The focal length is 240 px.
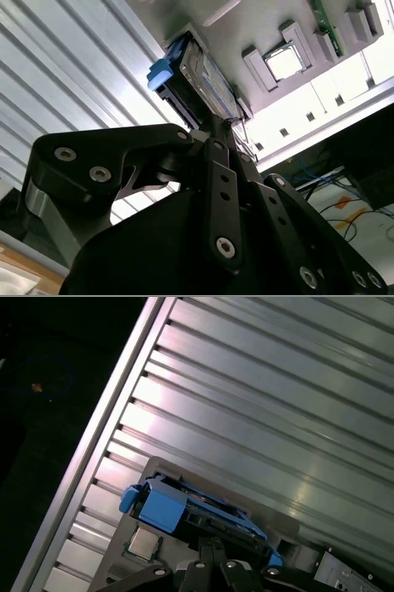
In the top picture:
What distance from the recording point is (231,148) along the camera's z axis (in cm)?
13.2

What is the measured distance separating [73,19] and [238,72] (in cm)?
19.8

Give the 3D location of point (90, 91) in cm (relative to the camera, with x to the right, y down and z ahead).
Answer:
(-13.9, -7.2, 31.7)

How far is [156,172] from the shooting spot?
11.0 centimetres

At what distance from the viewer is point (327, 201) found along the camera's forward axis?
134.7cm

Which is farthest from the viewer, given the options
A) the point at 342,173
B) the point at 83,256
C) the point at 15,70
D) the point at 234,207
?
the point at 342,173

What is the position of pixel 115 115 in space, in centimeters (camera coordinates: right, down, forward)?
(-11.1, -4.2, 33.4)

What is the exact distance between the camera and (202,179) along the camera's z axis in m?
0.09

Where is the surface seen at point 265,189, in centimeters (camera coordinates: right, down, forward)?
(2.9, 1.8, 10.1)

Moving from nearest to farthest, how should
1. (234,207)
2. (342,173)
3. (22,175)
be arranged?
(234,207), (22,175), (342,173)

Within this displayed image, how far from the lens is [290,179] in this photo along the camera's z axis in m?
1.39

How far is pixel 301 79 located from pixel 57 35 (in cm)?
29.3

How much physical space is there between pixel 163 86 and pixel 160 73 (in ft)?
0.05

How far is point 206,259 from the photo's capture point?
0.06 meters

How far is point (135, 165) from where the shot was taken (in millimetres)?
98

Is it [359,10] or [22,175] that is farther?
[22,175]

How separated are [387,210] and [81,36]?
1697 mm

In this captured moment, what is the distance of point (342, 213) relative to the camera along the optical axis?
1.39m

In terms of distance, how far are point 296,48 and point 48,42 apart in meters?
0.29

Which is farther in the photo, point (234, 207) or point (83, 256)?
point (234, 207)

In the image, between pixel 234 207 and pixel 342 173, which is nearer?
pixel 234 207

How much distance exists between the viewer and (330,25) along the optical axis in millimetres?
237

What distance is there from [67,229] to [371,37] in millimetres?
309
